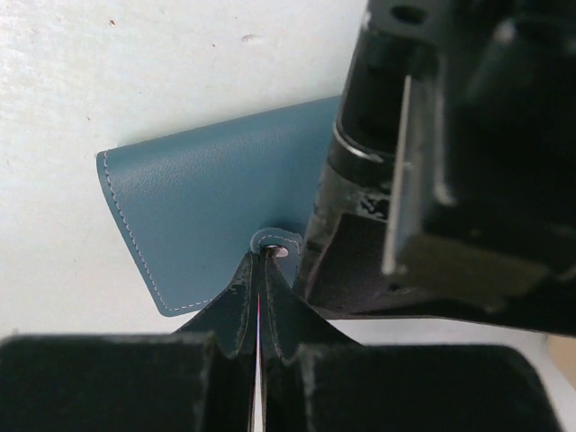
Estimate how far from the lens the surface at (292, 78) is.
approx. 13.4 centimetres
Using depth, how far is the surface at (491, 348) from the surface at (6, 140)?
approx. 15.1 centimetres
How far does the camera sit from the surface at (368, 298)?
approx. 9.4 centimetres
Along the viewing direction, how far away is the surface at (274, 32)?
approx. 12.5 centimetres
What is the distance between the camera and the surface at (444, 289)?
approx. 2.9 centimetres
